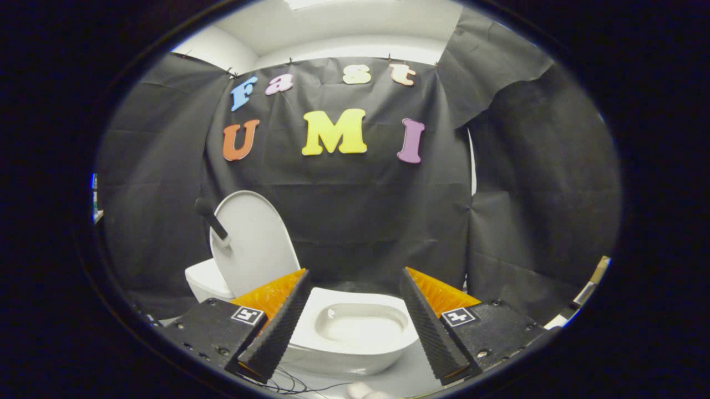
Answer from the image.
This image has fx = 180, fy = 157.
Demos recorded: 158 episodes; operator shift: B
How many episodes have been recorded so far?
158 episodes
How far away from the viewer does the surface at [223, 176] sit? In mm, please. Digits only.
952
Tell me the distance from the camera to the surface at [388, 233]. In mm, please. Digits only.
990
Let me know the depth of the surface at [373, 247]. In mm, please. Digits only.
1013
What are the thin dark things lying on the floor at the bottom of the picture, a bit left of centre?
Black cables
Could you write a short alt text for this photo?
A fisheye view past two gripper fingers of a white toilet in front of black curtains hung with colourful letters.
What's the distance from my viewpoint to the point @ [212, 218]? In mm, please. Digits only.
263
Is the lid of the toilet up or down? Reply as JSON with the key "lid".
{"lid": "up"}
